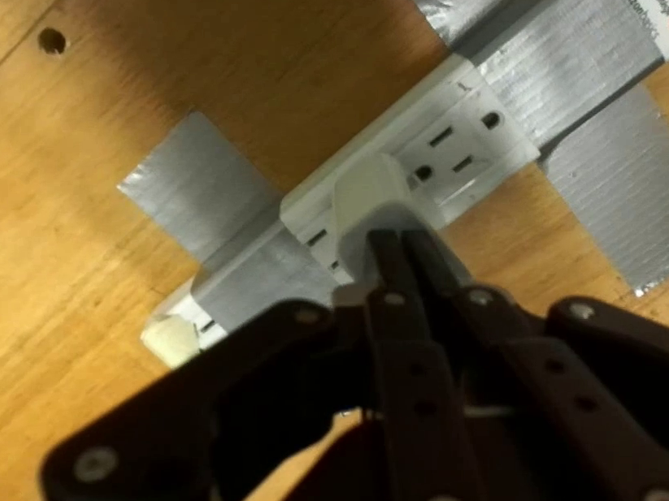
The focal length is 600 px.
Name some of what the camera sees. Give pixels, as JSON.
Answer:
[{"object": "extension cord", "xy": [456, 145]}]

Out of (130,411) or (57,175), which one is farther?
(57,175)

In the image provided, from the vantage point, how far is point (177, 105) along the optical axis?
0.761 ft

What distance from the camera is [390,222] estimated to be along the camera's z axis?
6.69 inches

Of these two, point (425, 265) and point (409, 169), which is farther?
point (409, 169)

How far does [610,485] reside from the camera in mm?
72

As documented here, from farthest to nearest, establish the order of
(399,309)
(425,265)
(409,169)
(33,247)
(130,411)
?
(33,247)
(409,169)
(425,265)
(399,309)
(130,411)

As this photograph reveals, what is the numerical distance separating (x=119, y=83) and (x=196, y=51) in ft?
0.108

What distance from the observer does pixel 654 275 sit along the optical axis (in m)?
0.249

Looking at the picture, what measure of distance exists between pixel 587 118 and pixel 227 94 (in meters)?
0.132

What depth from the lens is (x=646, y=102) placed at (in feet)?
0.720

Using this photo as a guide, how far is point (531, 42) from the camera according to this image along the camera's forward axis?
198 mm

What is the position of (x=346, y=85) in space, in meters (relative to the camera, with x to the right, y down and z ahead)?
(0.005, -0.063, 0.228)

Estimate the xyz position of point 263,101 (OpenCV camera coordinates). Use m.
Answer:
(-0.028, -0.058, 0.231)

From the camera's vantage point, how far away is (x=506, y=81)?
0.204 m

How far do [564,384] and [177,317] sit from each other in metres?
0.177

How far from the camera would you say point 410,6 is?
0.716 ft

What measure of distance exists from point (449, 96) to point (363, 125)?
0.039 m
